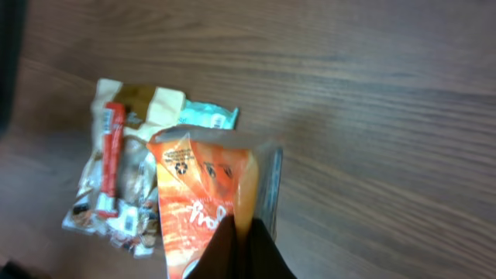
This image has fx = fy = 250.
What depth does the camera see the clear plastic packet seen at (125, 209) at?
34 centimeters
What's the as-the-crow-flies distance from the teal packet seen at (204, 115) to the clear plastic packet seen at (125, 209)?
17 centimeters
